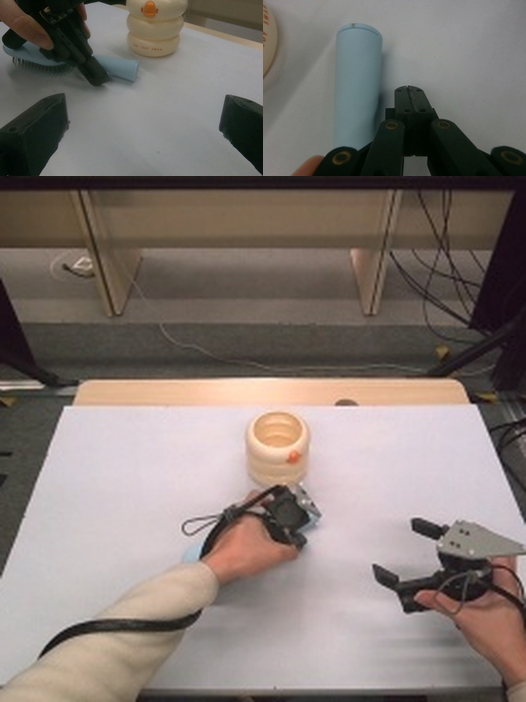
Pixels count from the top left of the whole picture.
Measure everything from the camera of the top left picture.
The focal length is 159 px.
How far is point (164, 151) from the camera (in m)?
0.159
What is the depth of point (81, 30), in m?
0.208
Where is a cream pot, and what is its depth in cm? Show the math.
Location: (155, 27)
Edge pixels: (128, 28), (182, 28)
Size in pixels = 182 - 128 = 54 px
Physical size ~ 9.4 cm
Depth = focal length * physical size / size in pixels = 159 * 9.4 / 54 = 27.7 cm
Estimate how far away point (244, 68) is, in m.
0.272
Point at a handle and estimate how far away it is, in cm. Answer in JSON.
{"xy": [122, 67], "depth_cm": 23.3}
